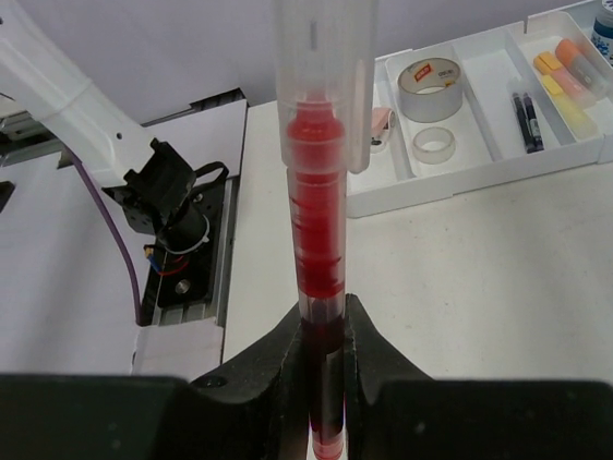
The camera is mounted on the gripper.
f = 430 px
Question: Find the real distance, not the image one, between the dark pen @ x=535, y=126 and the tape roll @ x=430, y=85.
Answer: ~15 cm

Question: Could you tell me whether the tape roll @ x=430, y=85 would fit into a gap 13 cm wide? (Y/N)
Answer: Y

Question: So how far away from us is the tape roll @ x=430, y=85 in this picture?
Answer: ~59 cm

